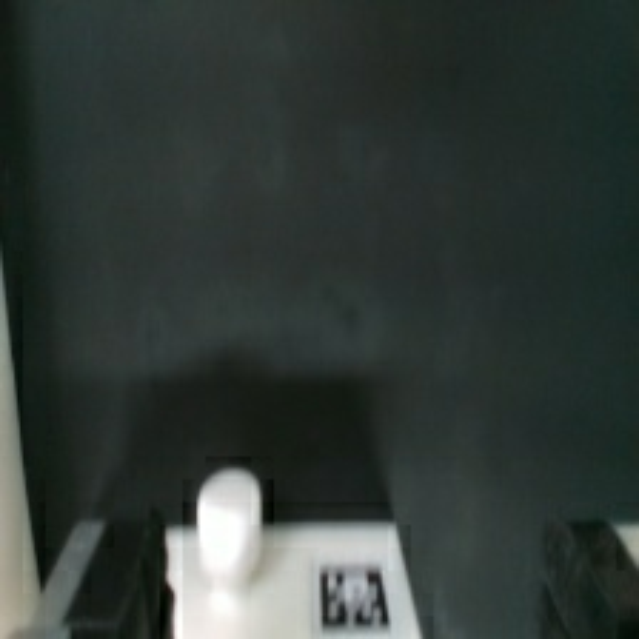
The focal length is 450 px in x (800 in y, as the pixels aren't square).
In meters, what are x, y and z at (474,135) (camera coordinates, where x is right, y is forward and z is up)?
(0.049, 0.147, 0.033)

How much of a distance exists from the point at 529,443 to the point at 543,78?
2.78 inches

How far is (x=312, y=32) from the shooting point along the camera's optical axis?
0.14 m

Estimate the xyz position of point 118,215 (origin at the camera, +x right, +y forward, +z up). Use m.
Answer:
(-0.067, 0.147, 0.018)

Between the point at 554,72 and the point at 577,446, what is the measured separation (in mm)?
74

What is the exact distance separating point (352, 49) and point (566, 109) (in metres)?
0.07

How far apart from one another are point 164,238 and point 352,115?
0.07 meters

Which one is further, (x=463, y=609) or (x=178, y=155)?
(x=463, y=609)

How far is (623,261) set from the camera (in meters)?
0.15

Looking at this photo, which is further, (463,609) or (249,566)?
(463,609)

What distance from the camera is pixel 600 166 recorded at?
149mm

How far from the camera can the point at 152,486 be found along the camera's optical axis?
0.16 m

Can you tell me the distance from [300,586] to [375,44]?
10.0 centimetres

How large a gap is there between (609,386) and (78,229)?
0.601 feet

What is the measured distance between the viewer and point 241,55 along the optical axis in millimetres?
141

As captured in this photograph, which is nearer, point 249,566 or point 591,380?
point 249,566

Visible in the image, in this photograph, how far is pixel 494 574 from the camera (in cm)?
16.8

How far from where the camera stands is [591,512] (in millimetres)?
166

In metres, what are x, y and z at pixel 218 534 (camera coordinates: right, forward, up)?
(-0.031, 0.134, -0.037)

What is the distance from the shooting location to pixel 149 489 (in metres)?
0.16

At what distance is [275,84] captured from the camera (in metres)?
0.14
